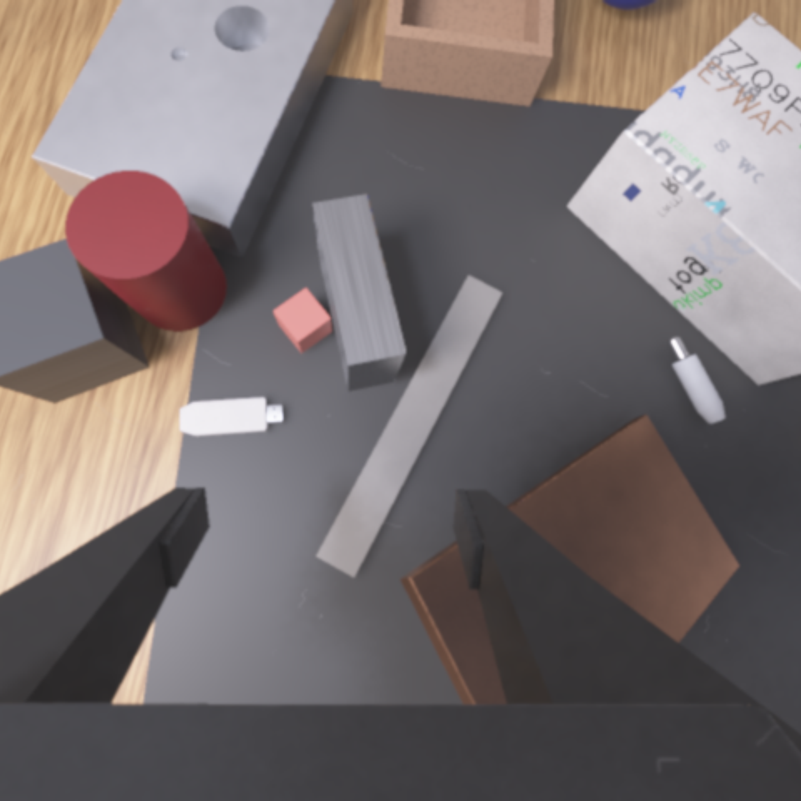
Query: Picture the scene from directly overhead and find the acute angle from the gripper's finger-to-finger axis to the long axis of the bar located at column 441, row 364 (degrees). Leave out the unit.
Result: 62
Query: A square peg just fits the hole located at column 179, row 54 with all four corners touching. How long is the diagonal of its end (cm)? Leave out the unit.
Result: 0.7
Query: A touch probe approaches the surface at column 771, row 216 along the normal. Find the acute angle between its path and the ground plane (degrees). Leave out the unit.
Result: 90
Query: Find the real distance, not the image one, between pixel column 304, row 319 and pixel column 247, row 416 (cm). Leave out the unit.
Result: 4.9
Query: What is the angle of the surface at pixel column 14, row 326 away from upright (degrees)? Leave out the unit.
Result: 90
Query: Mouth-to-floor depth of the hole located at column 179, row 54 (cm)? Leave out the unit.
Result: 0.4
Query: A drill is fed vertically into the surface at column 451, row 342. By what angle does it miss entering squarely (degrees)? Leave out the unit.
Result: 0
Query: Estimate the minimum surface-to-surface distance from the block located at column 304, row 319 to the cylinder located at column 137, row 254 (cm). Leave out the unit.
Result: 2.8
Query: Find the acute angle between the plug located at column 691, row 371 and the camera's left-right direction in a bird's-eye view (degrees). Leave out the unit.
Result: 66
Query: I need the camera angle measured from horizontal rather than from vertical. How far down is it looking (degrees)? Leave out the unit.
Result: 78
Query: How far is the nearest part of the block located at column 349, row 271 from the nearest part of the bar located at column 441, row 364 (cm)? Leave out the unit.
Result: 0.7
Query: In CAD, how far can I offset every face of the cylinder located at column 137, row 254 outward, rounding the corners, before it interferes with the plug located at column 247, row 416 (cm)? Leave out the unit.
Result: 3.5
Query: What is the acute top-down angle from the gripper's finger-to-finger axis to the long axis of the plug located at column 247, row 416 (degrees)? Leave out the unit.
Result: 5
